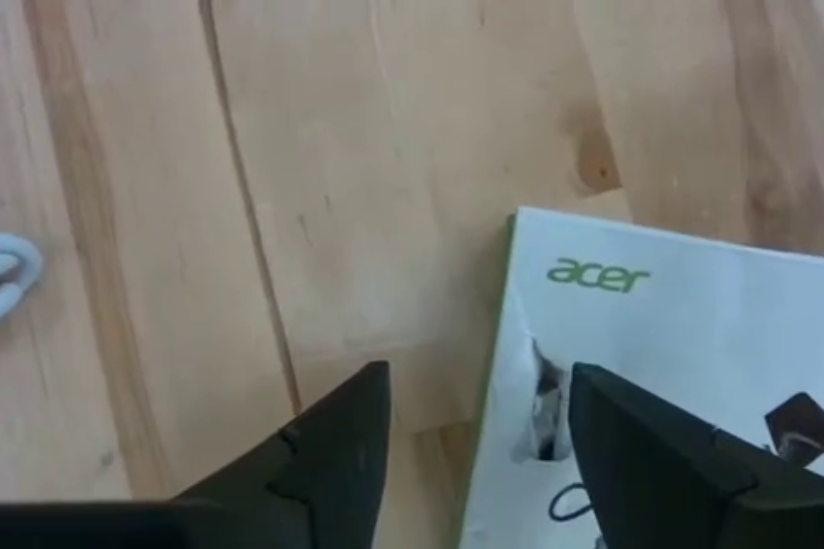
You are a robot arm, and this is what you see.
What left-right shift would put the TCP in line with the white Acer card near (732, 325)? A rough figure will do. Tell me briefly.
Answer: 5cm right.
Depth reading at the white Acer card near (732, 325)? A rough figure will do. Tell me briefly.
Answer: Maybe 11cm.
In this wrist-cam shot, should you move up or down to point straight at the white Acer card near (732, 325)? Tell me briefly.
Answer: It has to go up to point at the white Acer card near (732, 325).
